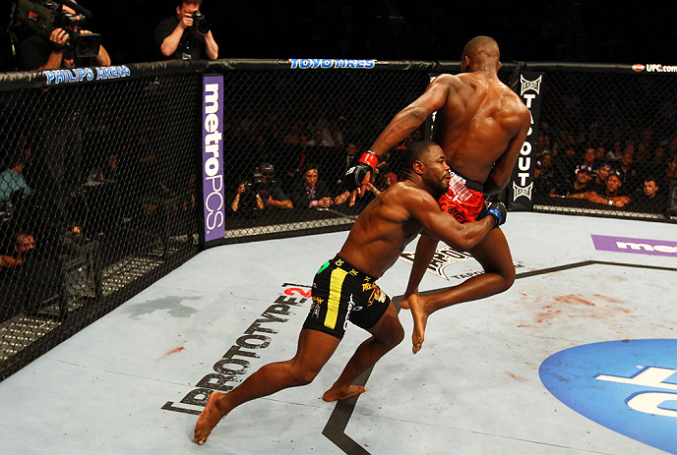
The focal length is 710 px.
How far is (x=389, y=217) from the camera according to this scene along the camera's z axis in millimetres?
2934

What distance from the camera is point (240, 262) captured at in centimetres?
538

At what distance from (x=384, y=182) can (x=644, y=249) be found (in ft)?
7.94

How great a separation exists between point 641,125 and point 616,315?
523cm

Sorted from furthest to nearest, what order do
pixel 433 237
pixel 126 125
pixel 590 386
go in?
pixel 126 125 > pixel 590 386 > pixel 433 237

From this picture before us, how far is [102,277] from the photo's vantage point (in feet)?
15.3

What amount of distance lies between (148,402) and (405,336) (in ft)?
5.13

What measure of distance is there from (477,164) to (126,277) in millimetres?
2578

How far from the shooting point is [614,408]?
3533 mm

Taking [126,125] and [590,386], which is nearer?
[590,386]

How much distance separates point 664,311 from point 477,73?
2329 millimetres

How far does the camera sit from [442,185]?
304 cm

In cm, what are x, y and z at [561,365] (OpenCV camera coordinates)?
(124, 77, 396)

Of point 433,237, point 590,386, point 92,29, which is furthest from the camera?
point 92,29

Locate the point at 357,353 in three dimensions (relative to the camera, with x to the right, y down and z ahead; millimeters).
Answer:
(92, 601, 3395)

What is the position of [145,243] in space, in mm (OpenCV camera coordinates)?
(-1416, 115, 5207)

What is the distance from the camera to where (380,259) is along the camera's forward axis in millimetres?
3018

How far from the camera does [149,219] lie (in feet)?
17.1

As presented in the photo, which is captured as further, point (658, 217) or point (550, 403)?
point (658, 217)

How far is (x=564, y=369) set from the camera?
392 cm

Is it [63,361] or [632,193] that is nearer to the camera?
[63,361]

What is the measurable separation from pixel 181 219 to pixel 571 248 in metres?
3.23

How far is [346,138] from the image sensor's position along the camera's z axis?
319 inches
